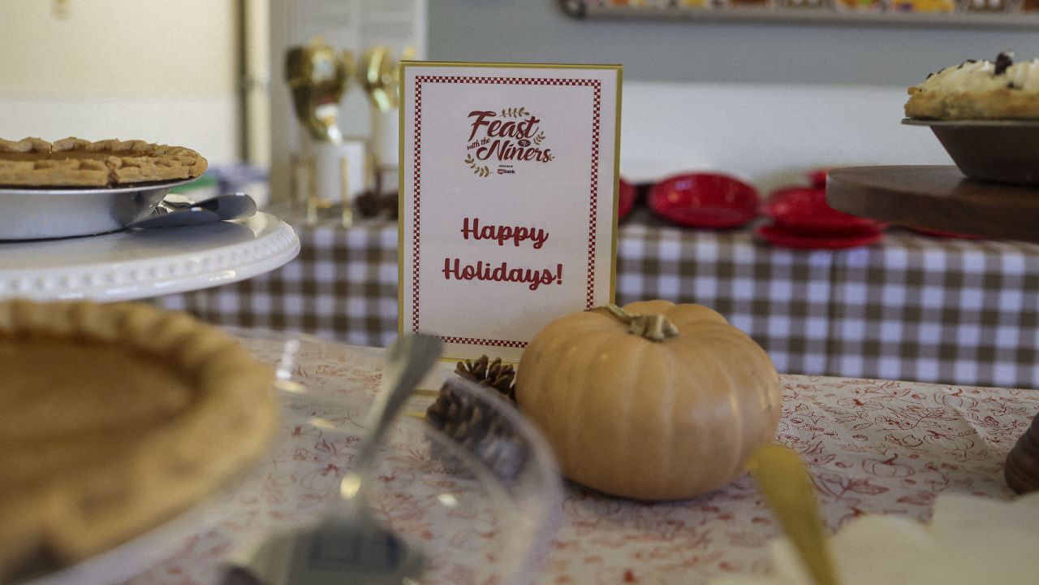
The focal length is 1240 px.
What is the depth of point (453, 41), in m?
3.080
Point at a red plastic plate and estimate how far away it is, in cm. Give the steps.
Pixel: (812, 214)
Edge pixels: (765, 202), (882, 228)
Span in pixels = sqrt((882 - 765)^2 + (228 - 202)^2) = 120 px
Real span ≈ 21.8 cm
Distance = focal length * real span / span in pixels = 1240 * 21.8 / 120 = 225.3 cm
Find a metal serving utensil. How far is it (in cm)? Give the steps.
Pixel: (197, 211)
Edge pixels: (126, 226), (255, 203)
Span in pixels = sqrt((255 - 126)^2 + (226 - 203)^2) = 131 px
Real span ≈ 13.2 cm
Distance = focal length * real span / span in pixels = 1240 * 13.2 / 131 = 124.9 cm
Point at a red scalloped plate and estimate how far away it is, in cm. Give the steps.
Pixel: (816, 240)
Edge pixels: (754, 232), (882, 239)
Span in pixels = sqrt((882 - 754)^2 + (239 - 232)^2) = 128 px
Real span ≈ 22.8 cm
Distance = focal length * real span / span in pixels = 1240 * 22.8 / 128 = 220.9 cm
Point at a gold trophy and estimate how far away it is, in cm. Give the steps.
Pixel: (320, 121)
Edge pixels: (316, 37), (343, 225)
Span in pixels = sqrt((343 - 316)^2 + (225 - 37)^2) = 190 px
Real span ≈ 37.9 cm
Distance = focal length * real span / span in pixels = 1240 * 37.9 / 190 = 247.3 cm
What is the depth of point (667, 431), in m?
1.077
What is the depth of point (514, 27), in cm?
303.1
